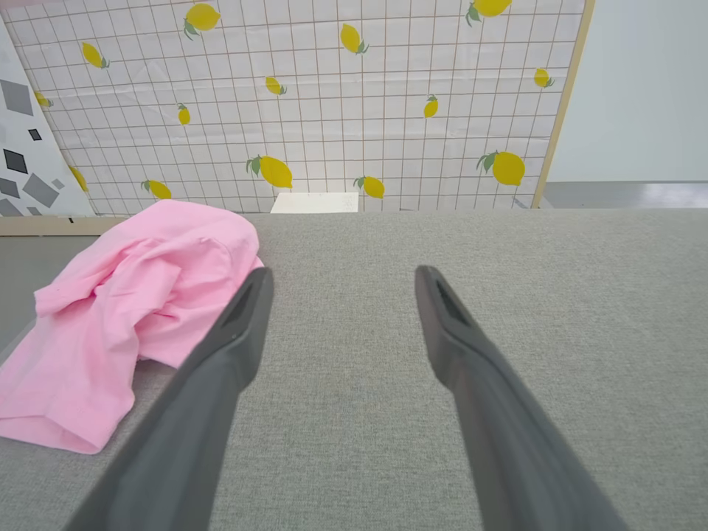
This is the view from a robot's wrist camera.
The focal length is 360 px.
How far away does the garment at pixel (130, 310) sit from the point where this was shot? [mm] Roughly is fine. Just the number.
218
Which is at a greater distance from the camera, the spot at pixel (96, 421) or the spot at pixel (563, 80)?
spot at pixel (563, 80)
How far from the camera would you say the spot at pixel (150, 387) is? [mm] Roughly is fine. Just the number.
247
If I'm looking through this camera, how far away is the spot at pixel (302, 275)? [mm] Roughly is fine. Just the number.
338
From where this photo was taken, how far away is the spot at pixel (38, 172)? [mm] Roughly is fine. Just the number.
909
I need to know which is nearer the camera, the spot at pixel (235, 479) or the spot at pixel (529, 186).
spot at pixel (235, 479)
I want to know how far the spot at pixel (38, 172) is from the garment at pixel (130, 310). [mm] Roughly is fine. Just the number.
1050
